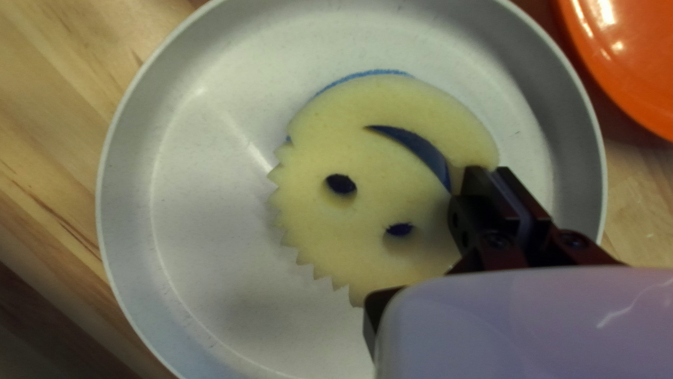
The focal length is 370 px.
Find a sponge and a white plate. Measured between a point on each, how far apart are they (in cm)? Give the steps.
Sponge: pixel (379, 203), depth ≈ 16.3 cm
White plate: pixel (189, 246), depth ≈ 20.8 cm
Difference across the image ≈ 10.4 cm
Depth difference = 20.8 - 16.3 = 4.5 cm
Straight-line distance = √(difference across the image² + depth difference²) = √(10.4² + 4.5²) = 11.3 cm
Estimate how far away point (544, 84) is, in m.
0.176
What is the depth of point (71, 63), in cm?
18.1
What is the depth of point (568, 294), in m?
0.073
